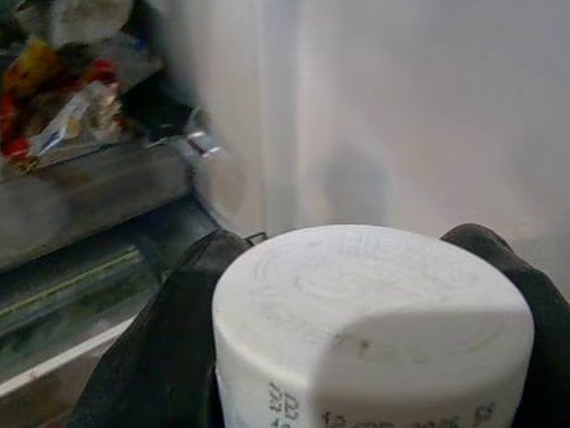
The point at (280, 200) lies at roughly 39.1 cm from the camera.
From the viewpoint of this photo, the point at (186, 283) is 6.8 cm away.
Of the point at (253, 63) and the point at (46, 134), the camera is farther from the point at (46, 134).
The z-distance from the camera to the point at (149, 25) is 49.7 cm.
